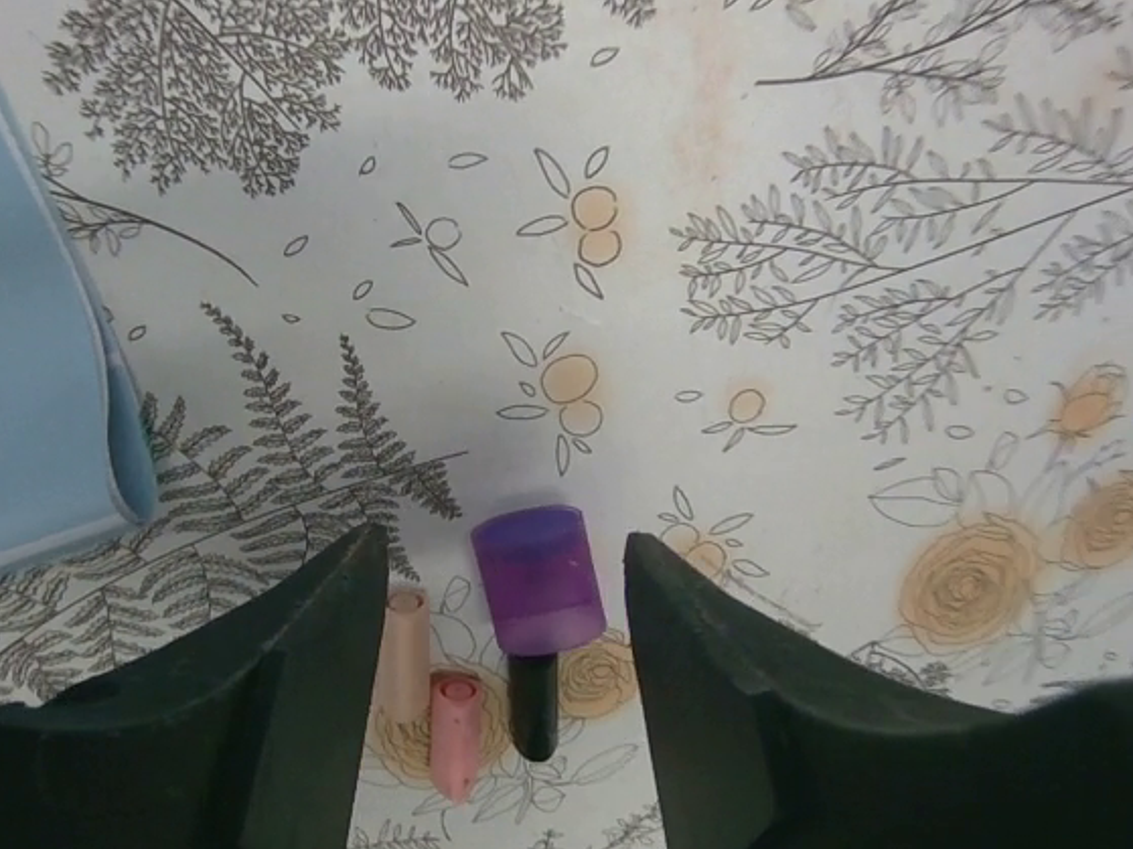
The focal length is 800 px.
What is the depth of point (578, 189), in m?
0.162
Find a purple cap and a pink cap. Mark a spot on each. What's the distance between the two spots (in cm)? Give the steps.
Purple cap: at (534, 552), depth ≈ 17.7 cm
Pink cap: at (457, 693), depth ≈ 19.9 cm
Gap in the image plane ≈ 4.3 cm
Depth gap = 19.9 − 17.7 = 2.2 cm
Straight-line distance = √(gap in the image plane² + depth gap²) = √(4.3² + 2.2²) = 4.8 cm
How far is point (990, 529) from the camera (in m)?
0.207
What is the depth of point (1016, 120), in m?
0.167
